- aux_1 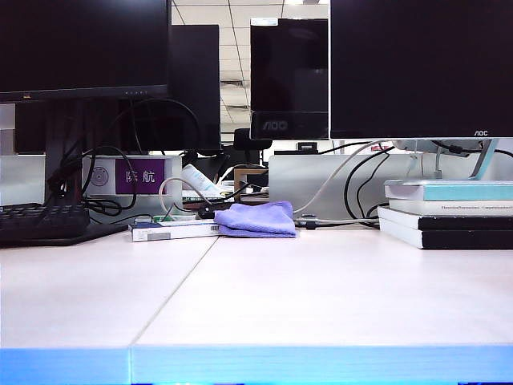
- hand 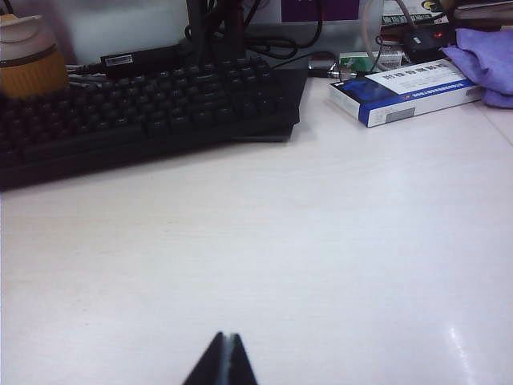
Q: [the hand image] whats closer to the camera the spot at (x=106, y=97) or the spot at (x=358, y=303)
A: The spot at (x=358, y=303).
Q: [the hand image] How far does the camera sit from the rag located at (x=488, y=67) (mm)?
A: 445 mm.
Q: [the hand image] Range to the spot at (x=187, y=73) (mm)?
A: 445 mm.
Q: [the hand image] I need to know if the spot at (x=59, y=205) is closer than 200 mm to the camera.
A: No.
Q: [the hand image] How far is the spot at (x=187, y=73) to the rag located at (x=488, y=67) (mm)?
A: 367 mm.
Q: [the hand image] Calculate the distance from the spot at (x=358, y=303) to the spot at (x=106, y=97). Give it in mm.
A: 349 mm.
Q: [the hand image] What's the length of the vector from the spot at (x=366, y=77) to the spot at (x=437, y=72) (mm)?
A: 94 mm.
